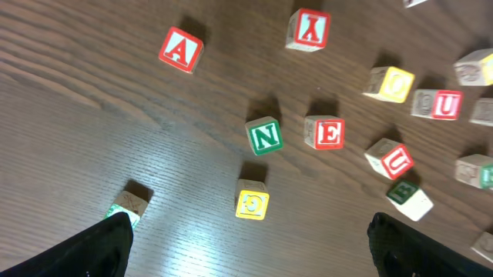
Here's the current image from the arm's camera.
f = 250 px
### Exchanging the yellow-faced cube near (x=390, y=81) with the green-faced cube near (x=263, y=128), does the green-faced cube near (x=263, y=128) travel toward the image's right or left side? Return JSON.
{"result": "right"}

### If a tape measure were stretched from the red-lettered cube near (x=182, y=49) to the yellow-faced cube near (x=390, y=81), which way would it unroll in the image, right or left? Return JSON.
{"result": "right"}

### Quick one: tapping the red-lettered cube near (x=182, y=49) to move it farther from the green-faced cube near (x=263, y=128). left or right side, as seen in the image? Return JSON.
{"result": "right"}

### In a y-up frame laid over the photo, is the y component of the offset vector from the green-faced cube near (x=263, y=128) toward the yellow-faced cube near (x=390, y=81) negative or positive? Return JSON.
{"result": "positive"}

